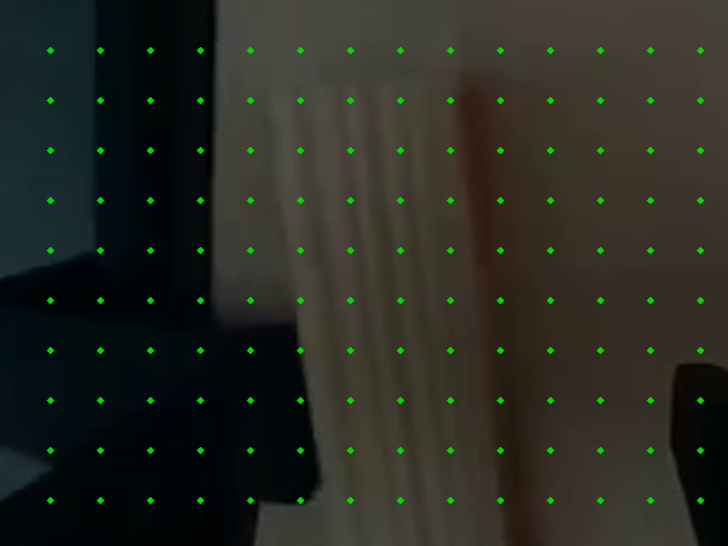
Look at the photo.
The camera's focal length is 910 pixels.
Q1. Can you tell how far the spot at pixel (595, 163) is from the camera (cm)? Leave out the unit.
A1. 12.4

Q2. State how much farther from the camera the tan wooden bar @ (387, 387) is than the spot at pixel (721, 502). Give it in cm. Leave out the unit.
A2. 3.7

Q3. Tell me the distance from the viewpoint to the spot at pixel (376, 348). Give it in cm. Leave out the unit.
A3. 12.9

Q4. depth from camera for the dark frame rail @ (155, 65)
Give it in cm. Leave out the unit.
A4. 14.2

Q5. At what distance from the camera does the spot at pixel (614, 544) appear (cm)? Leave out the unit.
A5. 13.5

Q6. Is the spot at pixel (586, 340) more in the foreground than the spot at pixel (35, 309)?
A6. yes

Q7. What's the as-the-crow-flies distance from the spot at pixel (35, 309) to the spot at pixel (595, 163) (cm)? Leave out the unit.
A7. 9.2

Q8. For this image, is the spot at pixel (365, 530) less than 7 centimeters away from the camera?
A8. no

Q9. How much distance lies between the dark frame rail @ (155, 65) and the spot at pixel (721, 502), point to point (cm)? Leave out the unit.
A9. 10.2

